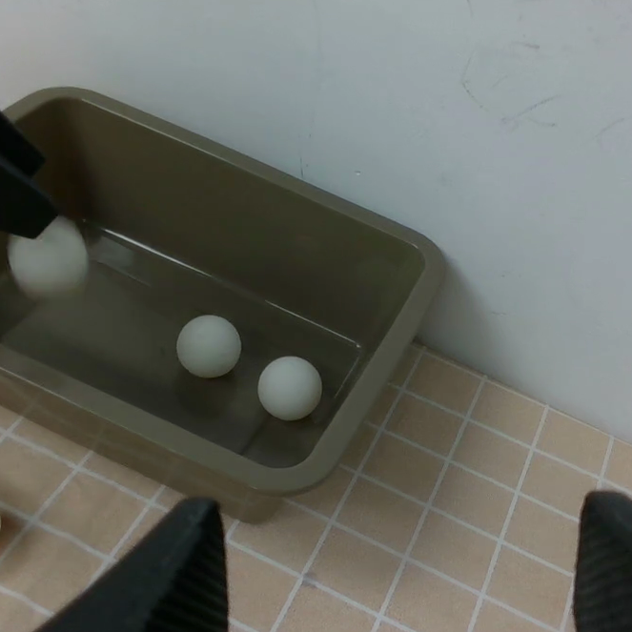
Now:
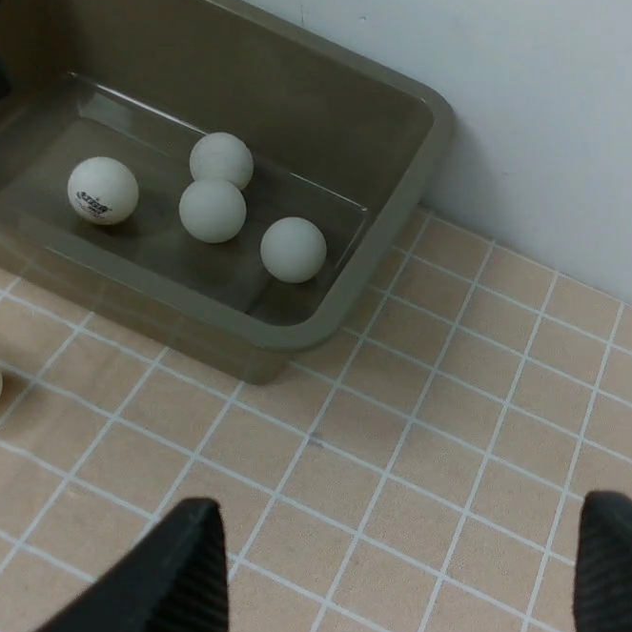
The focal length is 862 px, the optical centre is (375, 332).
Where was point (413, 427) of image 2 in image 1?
[407, 566]
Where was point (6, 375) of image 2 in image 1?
[4, 516]
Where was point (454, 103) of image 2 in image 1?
[444, 248]
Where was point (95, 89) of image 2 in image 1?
[103, 233]
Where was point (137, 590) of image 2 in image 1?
on the gripper
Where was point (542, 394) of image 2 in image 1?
[535, 531]
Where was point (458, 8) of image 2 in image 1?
[447, 164]
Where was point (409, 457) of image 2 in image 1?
[403, 598]
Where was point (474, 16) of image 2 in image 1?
[461, 171]
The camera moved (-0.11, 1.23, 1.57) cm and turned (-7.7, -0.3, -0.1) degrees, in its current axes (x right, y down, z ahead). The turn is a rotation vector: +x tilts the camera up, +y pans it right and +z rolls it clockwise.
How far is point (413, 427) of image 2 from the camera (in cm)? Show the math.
Match in image 1: (407, 566)
Lens distortion: small
With the camera's turn undone = (407, 566) rotated by (7.7, 0.3, 0.1) degrees = (410, 445)
Shift in y = 445 − 427 = 18 px
Pixels from centre = 445 − 332 = 113 px
Depth = (focal length × move down − pixels from centre × move ahead) ÷ shift = (862 × 1.23 − 113 × 1.57) ÷ 18 = (1060.26 − 177.41) ÷ 18 = 882.85 ÷ 18 = 49.0 cm
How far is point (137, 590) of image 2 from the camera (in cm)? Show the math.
Match in image 1: it moves with the camera, so can't triangulate
Estimated depth ≈ 8.9 cm
